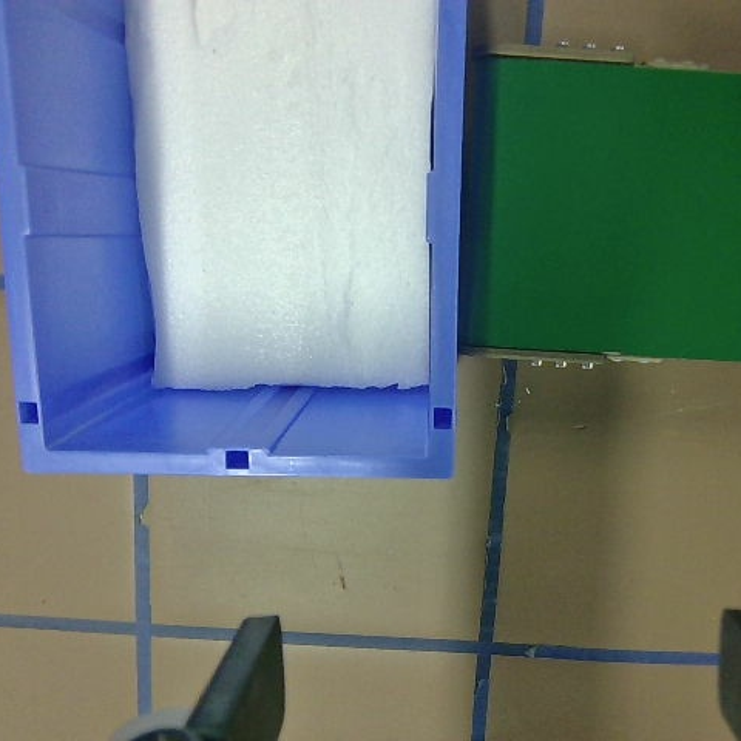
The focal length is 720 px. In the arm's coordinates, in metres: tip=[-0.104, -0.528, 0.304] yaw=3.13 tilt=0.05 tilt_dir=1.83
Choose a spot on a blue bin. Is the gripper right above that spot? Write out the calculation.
Blue bin: at (93, 417)
Going straight down, the gripper lands at: (464, 437)
Error right in the image: about -0.190 m
Error up in the image: about 0.006 m
Image right, in the arm's axes = (cos(yaw), sin(yaw)) = (cos(3.13), sin(3.13)) = (-1.000, 0.012)
Image up, in the arm's axes = (-sin(yaw), cos(yaw)) = (-0.012, -1.000)
Move = error right * image right + error up * image up = -0.190 * (-1.000, 0.012) + 0.006 * (-0.012, -1.000) = (0.190, -0.008) m
Target = tip + move = (-0.104, -0.528) + (0.190, -0.008) = (0.086, -0.536) m
Length of the move = sqrt(0.190^2 + (-0.008)^2) = 0.190 m
Lined up (within 0.02 m)? 0.190 >= 0.02, so no
